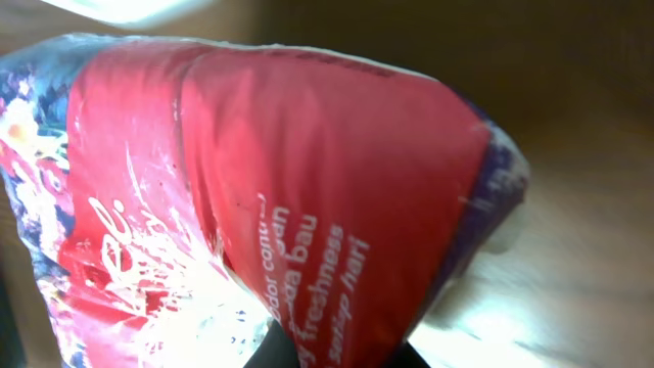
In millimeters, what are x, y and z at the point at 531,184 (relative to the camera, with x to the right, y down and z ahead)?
(67, 1, 106)

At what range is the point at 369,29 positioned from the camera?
12.0cm

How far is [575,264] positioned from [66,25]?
0.299 metres

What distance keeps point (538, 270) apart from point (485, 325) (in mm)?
30

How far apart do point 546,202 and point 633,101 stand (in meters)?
0.035

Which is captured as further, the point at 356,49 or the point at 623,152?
the point at 356,49

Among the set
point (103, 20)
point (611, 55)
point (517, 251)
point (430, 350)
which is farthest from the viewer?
point (103, 20)

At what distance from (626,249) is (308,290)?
3.87 inches

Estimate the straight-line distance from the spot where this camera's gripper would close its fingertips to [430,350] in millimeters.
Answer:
73

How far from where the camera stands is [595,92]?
0.305 feet

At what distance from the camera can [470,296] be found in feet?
0.410

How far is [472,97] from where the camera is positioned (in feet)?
0.357

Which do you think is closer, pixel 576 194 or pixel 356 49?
pixel 576 194

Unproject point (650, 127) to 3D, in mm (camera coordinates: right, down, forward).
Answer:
(88, -15, 89)

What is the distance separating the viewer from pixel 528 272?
0.369 ft

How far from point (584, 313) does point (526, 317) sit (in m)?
0.017

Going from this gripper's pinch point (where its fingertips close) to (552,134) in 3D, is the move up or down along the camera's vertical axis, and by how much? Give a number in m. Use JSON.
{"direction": "up", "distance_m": 0.050}

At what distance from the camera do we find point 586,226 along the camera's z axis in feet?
0.332

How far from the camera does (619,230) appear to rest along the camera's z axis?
0.319 ft

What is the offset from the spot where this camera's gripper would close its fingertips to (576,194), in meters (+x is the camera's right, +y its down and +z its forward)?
(0.078, -0.031, 0.006)

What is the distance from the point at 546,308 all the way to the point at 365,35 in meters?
0.115

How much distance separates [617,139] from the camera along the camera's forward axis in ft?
0.305

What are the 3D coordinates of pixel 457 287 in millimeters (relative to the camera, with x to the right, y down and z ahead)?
(51, 40, 127)

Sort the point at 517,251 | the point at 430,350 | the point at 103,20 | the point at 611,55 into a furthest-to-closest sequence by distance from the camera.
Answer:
the point at 103,20, the point at 430,350, the point at 517,251, the point at 611,55

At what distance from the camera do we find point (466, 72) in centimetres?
10.8

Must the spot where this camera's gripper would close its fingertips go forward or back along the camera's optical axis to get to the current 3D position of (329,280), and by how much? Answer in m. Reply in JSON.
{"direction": "back", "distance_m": 0.031}
